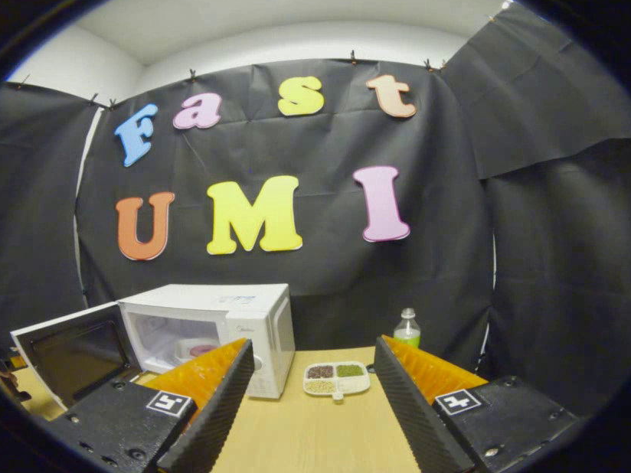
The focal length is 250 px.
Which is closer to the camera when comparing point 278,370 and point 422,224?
point 278,370

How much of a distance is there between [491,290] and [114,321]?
120.7cm

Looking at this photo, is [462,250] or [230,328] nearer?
[230,328]

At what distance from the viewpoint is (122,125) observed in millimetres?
741

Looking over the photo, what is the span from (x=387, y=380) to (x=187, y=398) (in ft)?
0.337

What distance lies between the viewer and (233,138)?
0.860m

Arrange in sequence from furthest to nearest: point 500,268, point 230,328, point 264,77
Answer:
point 264,77 → point 500,268 → point 230,328

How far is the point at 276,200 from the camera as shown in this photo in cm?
84.2

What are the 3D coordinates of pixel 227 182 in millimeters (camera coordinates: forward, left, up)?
(848, 324, 229)

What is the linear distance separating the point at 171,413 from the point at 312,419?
45.4 centimetres

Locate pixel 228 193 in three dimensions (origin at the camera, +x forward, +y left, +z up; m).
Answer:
(0.843, 0.314, 0.181)

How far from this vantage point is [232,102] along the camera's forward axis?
847mm

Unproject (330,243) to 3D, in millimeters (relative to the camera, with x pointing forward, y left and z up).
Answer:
(808, -50, -27)

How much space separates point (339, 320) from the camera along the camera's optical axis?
77.9cm

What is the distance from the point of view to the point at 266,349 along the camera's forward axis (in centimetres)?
40.8

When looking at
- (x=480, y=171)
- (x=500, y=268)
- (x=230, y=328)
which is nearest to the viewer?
(x=230, y=328)

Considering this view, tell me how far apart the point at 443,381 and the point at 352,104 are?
1.055m

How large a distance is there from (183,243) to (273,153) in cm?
51.2

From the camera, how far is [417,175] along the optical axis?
80.7 centimetres

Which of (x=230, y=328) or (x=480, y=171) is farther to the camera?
(x=480, y=171)

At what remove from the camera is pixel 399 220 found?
79.5 cm

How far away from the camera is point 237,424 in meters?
0.324

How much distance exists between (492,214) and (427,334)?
547 mm
